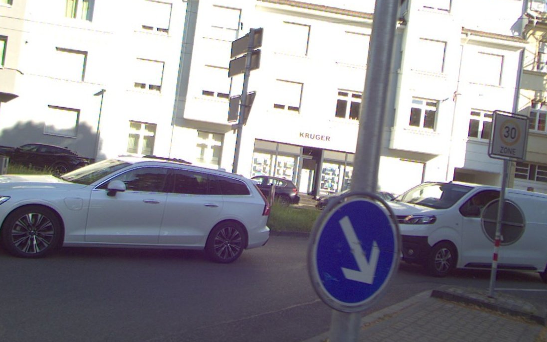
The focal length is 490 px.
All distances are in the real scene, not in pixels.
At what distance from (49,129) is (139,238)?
22487 mm

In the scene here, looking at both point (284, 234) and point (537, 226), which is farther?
point (284, 234)

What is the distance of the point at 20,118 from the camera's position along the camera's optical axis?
26123 millimetres

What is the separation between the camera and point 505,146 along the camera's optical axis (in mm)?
7364

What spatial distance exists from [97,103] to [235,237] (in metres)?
21.3

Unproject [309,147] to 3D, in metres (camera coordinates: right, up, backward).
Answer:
(2.08, 1.31, -28.45)

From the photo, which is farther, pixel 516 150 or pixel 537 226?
pixel 537 226

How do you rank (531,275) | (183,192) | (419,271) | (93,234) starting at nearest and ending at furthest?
(93,234), (183,192), (419,271), (531,275)

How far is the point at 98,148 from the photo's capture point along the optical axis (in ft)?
86.4

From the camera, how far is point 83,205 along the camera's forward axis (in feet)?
21.1

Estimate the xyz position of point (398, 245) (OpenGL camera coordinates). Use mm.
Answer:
(725, -420, -2896)

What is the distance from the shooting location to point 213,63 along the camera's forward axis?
86.8 ft

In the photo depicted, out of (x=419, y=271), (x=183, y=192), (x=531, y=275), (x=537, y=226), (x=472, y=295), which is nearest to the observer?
(x=472, y=295)

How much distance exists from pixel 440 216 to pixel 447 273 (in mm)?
1052

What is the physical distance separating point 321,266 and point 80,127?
70.5 feet

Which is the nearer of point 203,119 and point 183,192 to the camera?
point 183,192

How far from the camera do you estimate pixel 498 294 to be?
7.58 m

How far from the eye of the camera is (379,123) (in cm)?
2825

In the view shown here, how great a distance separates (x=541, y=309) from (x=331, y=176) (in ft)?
69.9

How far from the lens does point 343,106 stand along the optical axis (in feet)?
110

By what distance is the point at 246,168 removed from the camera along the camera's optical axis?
27.5 meters

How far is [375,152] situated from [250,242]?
21.3 meters

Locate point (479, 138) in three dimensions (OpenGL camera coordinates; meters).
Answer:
(11.90, 1.80, -29.05)
